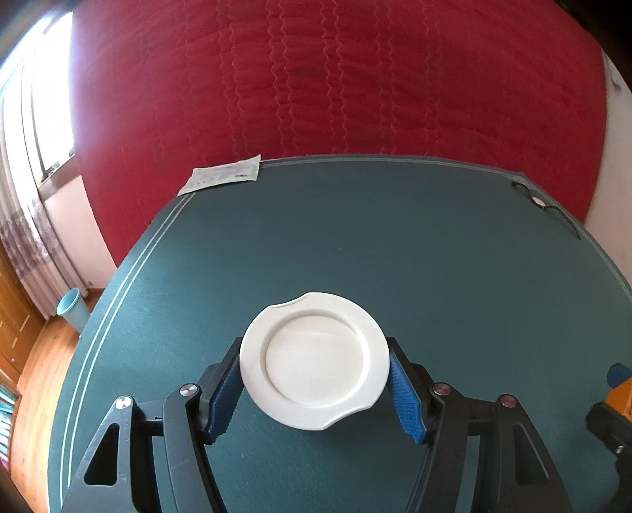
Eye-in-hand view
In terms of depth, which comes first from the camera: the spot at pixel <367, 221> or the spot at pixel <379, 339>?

the spot at pixel <379, 339>

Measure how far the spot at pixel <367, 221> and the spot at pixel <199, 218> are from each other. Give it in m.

0.211 m

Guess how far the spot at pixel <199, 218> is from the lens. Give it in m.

0.285 m

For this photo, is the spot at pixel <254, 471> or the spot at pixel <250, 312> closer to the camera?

the spot at pixel <254, 471>

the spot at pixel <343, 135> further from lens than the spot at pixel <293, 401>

yes

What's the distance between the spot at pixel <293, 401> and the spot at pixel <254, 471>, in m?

0.057 m

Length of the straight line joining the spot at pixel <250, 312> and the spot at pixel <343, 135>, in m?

0.400 m

